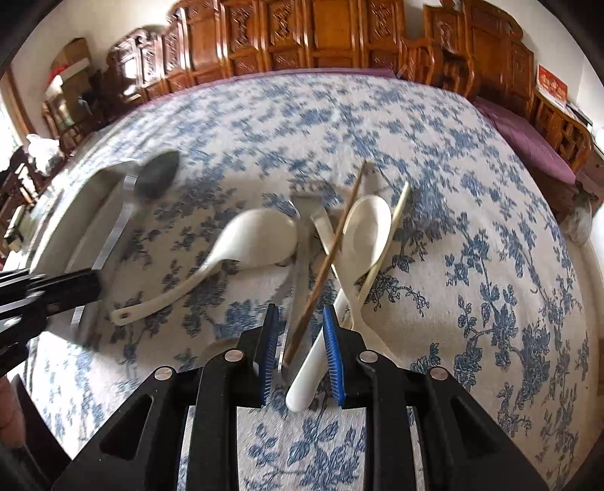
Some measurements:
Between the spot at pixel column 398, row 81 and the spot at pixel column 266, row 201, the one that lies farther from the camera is the spot at pixel column 398, row 81.
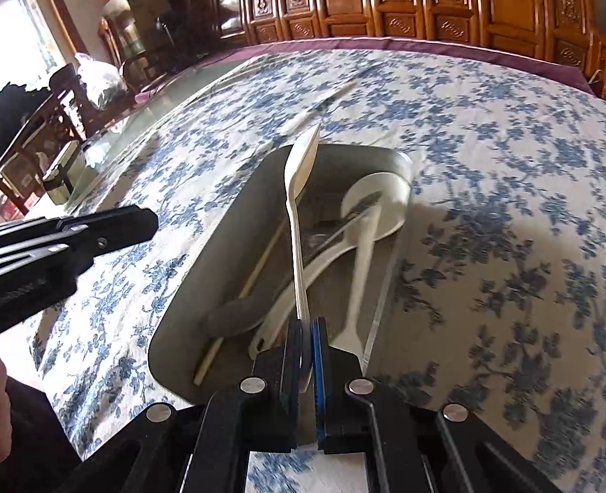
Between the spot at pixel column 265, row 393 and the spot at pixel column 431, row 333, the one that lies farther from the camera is the spot at pixel column 431, row 333.
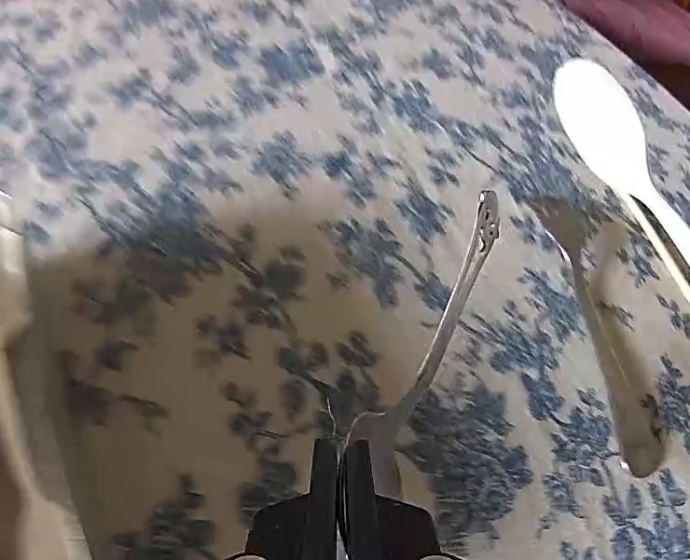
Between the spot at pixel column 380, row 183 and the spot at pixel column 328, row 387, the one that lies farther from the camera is the spot at pixel column 380, row 183.
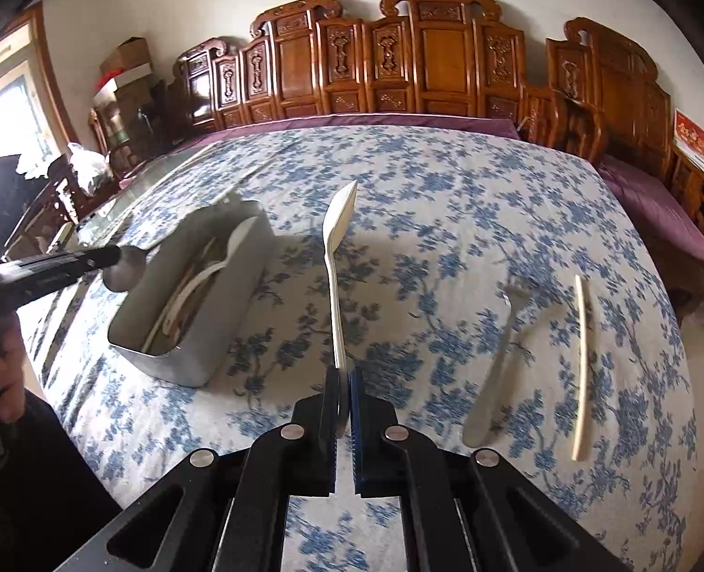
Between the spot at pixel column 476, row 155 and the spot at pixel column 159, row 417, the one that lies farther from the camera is the spot at pixel column 476, row 155.
